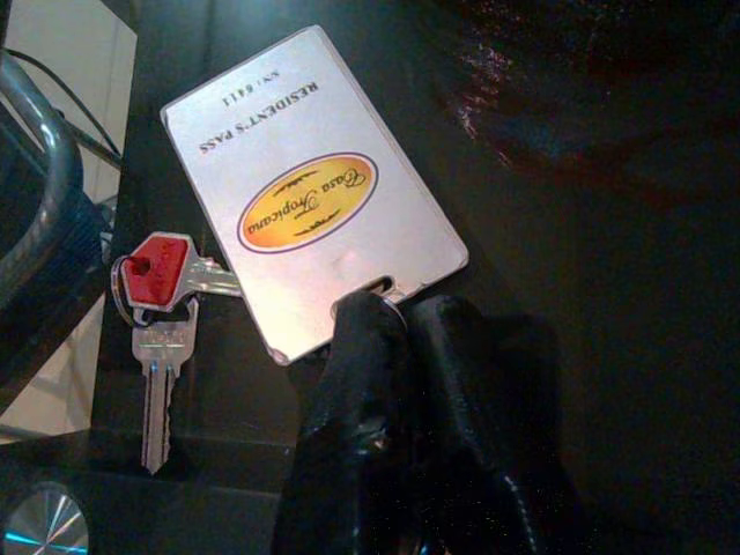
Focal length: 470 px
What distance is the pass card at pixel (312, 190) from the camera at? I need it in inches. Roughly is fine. around 5 in
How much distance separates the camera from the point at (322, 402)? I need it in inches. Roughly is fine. around 3 in
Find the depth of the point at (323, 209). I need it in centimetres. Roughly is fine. around 12 cm
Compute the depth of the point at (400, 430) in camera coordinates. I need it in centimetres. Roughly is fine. around 6 cm
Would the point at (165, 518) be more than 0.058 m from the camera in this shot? yep
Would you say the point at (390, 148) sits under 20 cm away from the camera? yep
